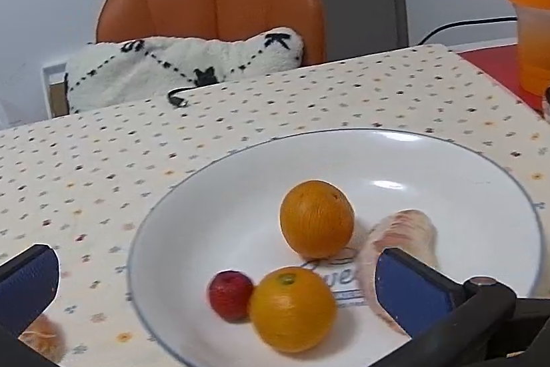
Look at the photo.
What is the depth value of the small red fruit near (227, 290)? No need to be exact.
0.23 meters
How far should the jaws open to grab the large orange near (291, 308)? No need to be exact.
0.04 meters
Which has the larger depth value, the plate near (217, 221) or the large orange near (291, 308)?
the plate
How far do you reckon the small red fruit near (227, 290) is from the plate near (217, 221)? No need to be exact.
0.07 meters
